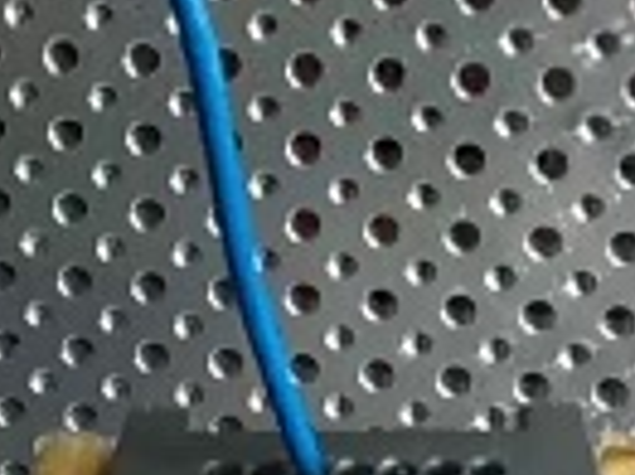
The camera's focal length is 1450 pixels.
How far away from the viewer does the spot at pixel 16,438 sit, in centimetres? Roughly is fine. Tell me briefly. The distance between the lens and the spot at pixel 16,438 is 40 cm.
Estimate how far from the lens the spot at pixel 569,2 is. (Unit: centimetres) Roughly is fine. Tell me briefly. Along the camera's viewing axis, the spot at pixel 569,2 is 34 cm out.
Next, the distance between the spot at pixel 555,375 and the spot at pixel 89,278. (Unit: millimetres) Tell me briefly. The spot at pixel 555,375 and the spot at pixel 89,278 are 123 mm apart.
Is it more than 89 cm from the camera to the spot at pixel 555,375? no
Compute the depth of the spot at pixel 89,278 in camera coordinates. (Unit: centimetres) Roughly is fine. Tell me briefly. Relative to the camera, the spot at pixel 89,278 sits at a depth of 38 cm.
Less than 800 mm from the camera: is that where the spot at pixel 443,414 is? yes
